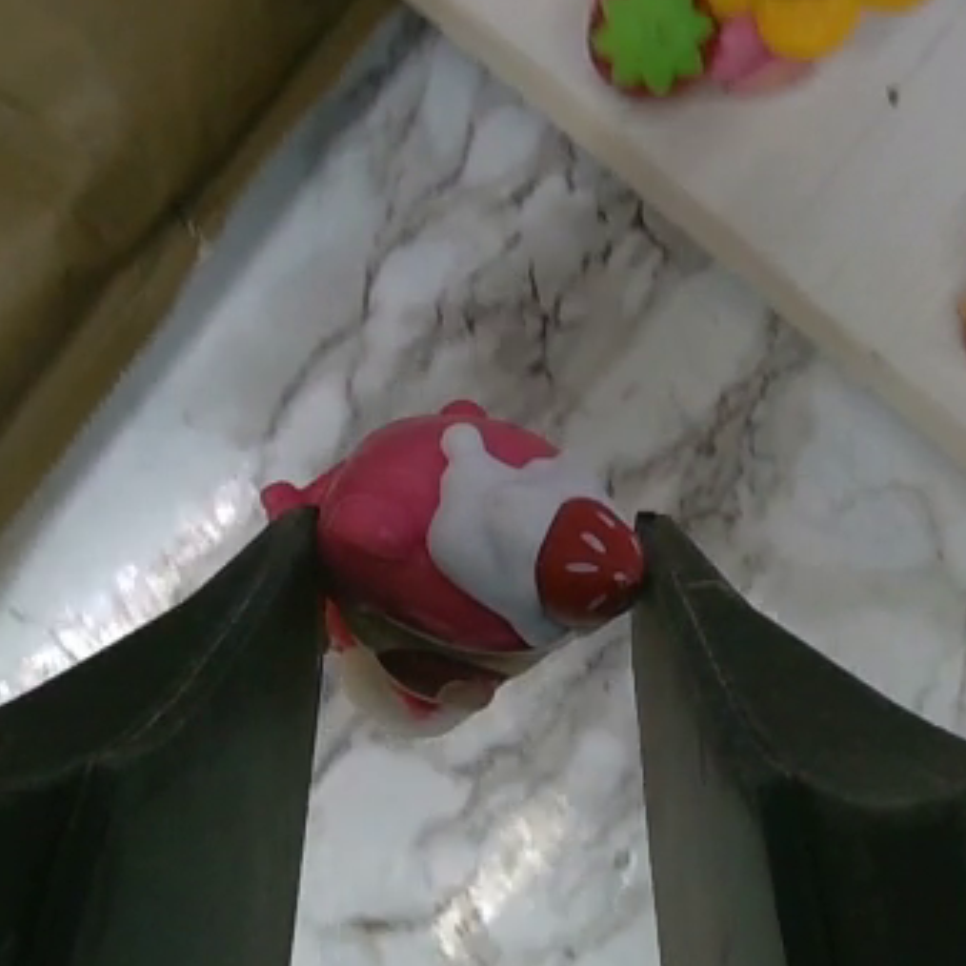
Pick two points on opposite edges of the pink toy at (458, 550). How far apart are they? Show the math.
Actual span ≈ 3.4 cm
Opposite edges: (394, 425), (519, 669)
Span in the image = √((519 - 394)² + (669 - 425)²) = 274 px
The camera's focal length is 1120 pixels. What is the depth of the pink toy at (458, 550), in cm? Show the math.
Distance from the camera = focal length · actual span / span in the image = 1120 · 3.4 / 274 = 13.9 cm
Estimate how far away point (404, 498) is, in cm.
13.4
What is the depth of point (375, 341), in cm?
25.3
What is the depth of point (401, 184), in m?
0.256
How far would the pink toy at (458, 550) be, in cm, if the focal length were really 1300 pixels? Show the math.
Distance from the camera = focal length · actual span / span in the image = 1300 · 3.4 / 274 = 16.1 cm
